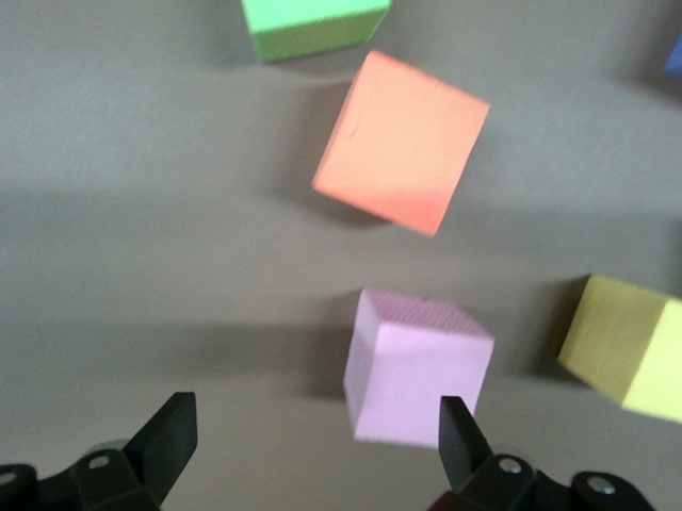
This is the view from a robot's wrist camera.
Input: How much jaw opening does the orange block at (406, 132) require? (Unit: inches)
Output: 2.4 in
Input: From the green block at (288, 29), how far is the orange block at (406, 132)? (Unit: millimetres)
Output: 67 mm
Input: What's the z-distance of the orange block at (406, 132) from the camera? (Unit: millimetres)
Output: 181 mm
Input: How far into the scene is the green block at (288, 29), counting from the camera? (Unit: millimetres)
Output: 175 mm
